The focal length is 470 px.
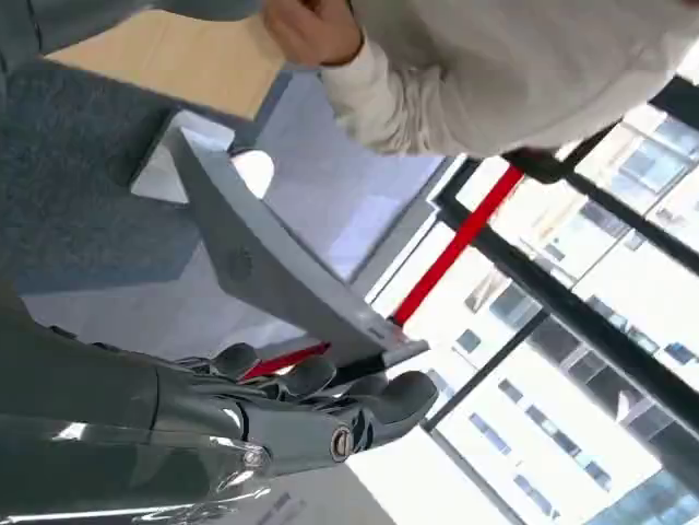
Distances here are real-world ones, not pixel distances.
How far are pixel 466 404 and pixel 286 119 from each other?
274.9 centimetres

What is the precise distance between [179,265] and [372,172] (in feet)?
4.26

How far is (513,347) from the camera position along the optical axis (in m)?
3.56

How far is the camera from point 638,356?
118.56 inches

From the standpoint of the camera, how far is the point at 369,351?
1166mm

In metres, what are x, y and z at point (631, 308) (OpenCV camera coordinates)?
(1.755, 0.292, 3.108)

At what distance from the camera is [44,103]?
114.0 cm

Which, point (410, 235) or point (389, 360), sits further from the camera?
point (410, 235)

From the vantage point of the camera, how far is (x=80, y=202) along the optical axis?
1428mm

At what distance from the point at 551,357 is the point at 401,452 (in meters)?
1.27

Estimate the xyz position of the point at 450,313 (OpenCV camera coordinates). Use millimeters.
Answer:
(784, 402, 3813)

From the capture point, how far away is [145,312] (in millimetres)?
2083

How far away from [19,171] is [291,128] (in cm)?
106.0

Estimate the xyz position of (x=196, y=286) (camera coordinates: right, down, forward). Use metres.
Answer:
(-0.749, 0.114, 2.238)

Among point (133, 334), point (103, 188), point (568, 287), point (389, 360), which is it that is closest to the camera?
point (389, 360)

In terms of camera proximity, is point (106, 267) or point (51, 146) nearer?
point (51, 146)

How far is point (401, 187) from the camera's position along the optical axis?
3296 millimetres

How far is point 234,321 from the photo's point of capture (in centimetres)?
278.3

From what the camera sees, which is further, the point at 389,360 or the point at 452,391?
the point at 452,391

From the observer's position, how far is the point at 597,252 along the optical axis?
10.477 ft

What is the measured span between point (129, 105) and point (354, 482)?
2589mm

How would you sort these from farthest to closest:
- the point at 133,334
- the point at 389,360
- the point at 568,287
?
the point at 568,287
the point at 133,334
the point at 389,360

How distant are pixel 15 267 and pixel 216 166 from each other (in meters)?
0.72
